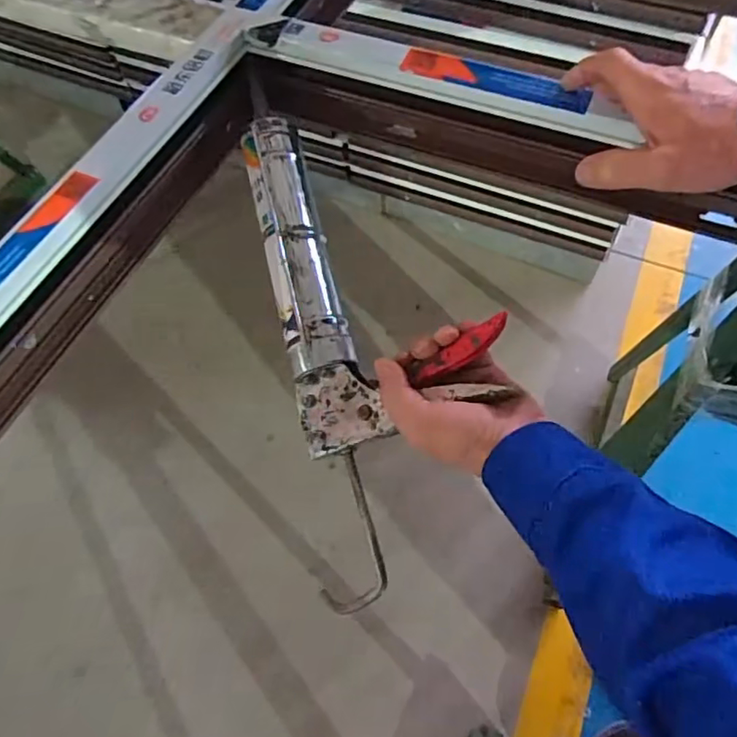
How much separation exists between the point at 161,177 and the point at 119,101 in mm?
1506

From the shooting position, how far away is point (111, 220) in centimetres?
45.2

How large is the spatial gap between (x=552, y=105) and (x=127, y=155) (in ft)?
1.10

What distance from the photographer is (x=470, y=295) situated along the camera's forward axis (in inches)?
56.36

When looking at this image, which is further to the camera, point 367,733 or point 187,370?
point 187,370

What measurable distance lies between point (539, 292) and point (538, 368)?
0.759 ft

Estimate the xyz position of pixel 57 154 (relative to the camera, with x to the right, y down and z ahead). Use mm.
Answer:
(-943, -649, 1726)

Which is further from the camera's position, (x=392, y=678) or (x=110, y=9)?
(x=392, y=678)

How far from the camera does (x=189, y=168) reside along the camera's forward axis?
50.2cm

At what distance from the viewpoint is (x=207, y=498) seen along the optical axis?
1173 millimetres

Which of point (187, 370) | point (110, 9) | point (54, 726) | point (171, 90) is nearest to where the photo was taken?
point (171, 90)

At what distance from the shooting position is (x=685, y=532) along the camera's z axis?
0.31 metres

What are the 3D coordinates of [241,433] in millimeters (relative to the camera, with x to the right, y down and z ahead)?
(-277, 141, 1244)

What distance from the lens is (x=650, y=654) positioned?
0.28 meters

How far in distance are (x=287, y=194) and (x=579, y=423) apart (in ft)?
3.24

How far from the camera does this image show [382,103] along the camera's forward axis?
512 millimetres

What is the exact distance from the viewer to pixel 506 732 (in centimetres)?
97.0

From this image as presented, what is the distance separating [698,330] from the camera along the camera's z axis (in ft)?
2.26

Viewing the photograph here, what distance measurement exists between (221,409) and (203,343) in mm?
205

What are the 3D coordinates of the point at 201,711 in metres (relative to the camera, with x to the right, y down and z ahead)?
(-0.296, 0.609, 1.012)

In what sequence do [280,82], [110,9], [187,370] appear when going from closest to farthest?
[280,82], [110,9], [187,370]

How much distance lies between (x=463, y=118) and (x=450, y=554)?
86.7 cm

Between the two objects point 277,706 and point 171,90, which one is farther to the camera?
point 277,706
